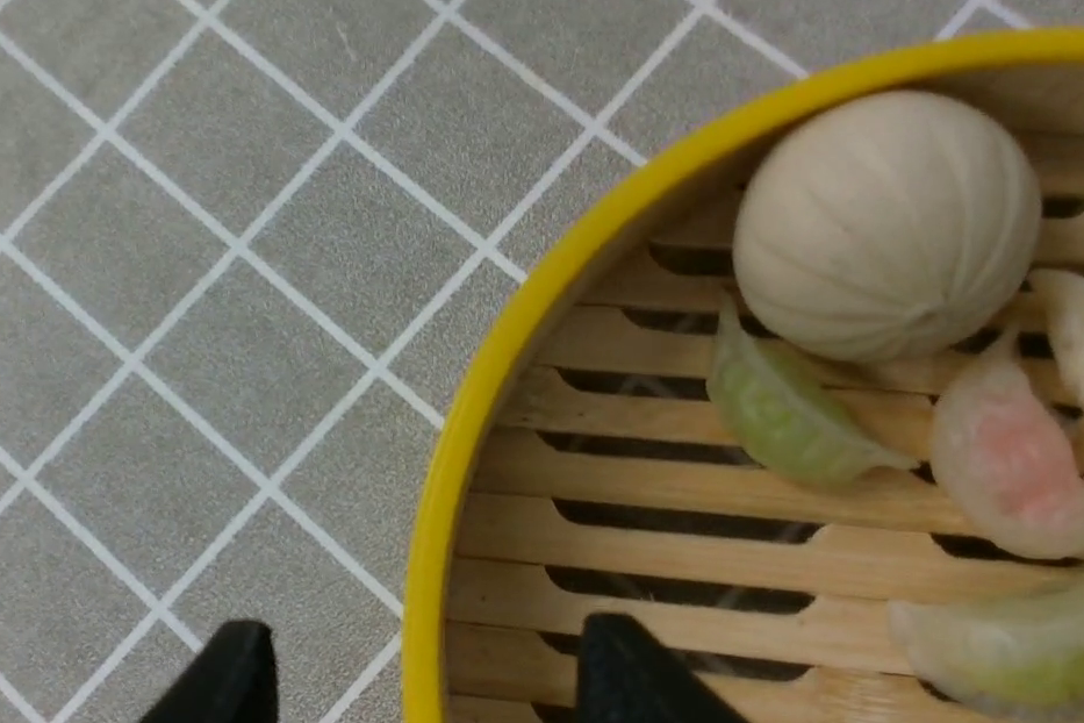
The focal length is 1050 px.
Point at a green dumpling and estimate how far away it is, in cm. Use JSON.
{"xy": [789, 423], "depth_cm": 20.2}
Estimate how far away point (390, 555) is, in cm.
25.5
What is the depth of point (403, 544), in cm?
25.5
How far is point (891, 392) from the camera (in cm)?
21.5
